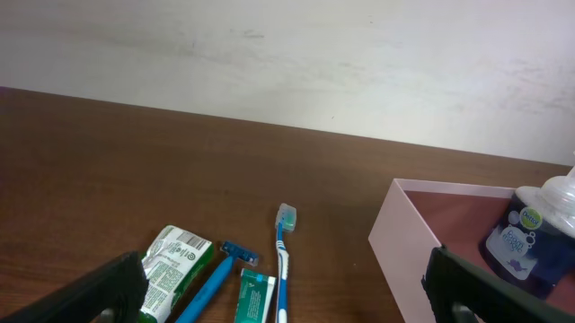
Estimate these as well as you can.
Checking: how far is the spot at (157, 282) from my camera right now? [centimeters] ~23.2 cm
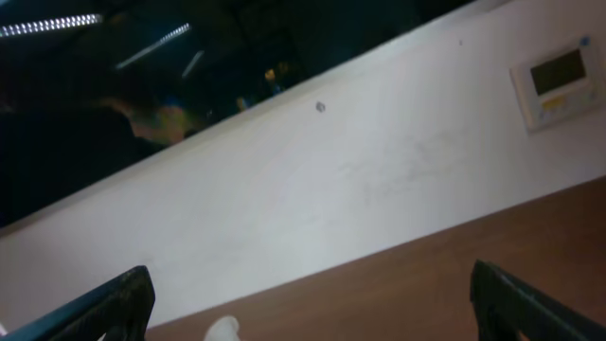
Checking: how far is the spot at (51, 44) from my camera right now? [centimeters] ~69.7 cm
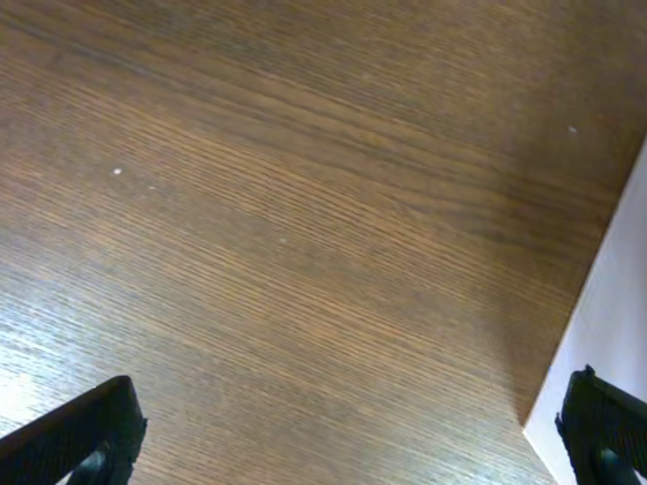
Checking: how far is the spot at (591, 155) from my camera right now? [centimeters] ~19.0 cm
